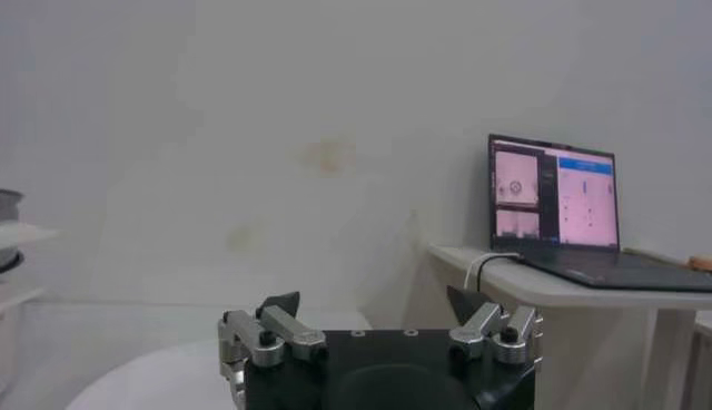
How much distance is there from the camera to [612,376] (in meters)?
0.953

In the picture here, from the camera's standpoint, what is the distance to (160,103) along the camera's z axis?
0.682 meters

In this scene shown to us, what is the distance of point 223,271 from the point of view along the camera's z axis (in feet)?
2.409

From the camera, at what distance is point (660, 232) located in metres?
1.006

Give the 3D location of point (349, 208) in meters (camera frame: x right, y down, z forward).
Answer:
(-0.019, -0.006, 0.787)

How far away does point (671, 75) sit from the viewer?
96.9 cm

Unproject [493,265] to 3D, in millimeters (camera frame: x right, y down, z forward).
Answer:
(230, 92, 626)

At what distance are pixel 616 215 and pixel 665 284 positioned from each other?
1.166ft

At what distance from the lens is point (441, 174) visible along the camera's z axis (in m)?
0.831

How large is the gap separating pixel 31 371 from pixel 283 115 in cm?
54.7

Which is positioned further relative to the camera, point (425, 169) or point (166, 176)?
point (425, 169)

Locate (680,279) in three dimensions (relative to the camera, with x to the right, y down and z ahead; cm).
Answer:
(53.7, 11.2, 60.6)

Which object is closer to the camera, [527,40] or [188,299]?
[188,299]

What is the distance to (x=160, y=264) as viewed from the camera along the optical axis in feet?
2.313

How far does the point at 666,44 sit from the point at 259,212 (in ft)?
3.694

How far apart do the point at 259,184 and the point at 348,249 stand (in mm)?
230

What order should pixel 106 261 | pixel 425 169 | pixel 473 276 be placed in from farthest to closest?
pixel 425 169, pixel 106 261, pixel 473 276

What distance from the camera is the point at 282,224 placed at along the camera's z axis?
75.5 centimetres

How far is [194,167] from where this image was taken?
70.5 cm

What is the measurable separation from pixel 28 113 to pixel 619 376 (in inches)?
56.80

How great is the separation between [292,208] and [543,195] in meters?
0.560

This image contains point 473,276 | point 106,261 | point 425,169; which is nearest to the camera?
point 473,276

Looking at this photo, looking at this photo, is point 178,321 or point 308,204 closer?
point 178,321
